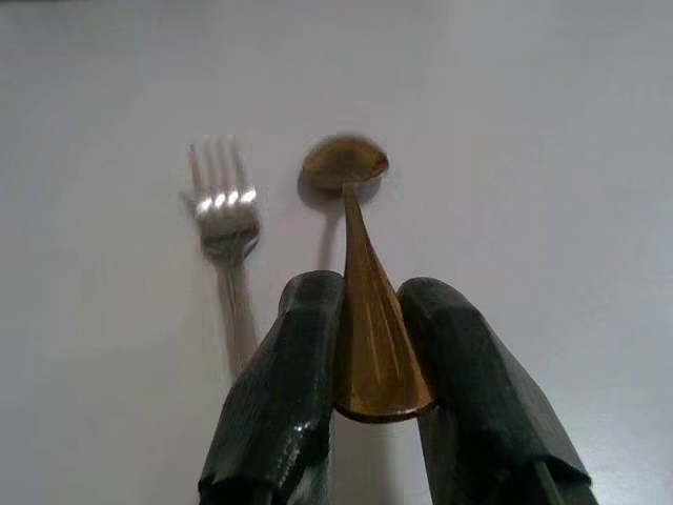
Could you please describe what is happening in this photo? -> A gripper is holding a gold-coloured spoon by its handle above a plain, pale surface. A silver fork lies on the surface to the left of the spoon.
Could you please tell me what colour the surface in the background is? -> Pale grey or off-white
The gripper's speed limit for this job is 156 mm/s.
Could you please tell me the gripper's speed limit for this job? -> The gripper's speed limit for this job is 156 mm/s.
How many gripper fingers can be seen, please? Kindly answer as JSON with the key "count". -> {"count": 2}
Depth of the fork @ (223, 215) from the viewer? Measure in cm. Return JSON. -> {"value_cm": 15.6}
